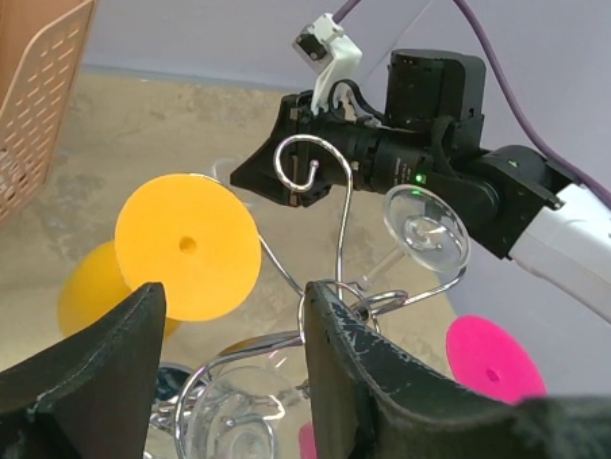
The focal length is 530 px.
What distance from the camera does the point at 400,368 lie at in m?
0.087

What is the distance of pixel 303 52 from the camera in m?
0.440

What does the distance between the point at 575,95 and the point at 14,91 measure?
0.691 metres

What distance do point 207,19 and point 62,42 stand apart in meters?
0.397

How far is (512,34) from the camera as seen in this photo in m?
0.795

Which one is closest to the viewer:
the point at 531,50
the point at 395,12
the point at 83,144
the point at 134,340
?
the point at 134,340

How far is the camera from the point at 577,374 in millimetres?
753

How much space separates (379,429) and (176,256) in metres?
0.203

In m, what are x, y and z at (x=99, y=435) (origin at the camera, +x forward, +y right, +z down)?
(0.083, -0.033, 0.033)

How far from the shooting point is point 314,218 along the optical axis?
80.1 cm

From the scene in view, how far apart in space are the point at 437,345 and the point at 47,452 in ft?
2.569

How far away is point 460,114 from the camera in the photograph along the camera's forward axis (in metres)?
0.398

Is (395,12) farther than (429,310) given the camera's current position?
Yes

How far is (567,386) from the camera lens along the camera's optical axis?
765 millimetres

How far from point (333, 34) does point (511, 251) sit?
221mm

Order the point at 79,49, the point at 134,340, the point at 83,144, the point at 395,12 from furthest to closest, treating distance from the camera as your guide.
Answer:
the point at 395,12 → the point at 83,144 → the point at 79,49 → the point at 134,340

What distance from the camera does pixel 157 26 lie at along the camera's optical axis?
0.729 meters

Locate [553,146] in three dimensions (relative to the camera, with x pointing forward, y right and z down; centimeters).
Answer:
(76.1, 34.8, -11.7)

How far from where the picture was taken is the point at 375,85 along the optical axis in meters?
1.020

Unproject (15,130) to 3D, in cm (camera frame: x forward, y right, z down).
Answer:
(42.1, -24.5, -8.3)

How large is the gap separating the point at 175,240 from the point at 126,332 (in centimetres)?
15.6

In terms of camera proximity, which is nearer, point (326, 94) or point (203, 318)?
point (203, 318)
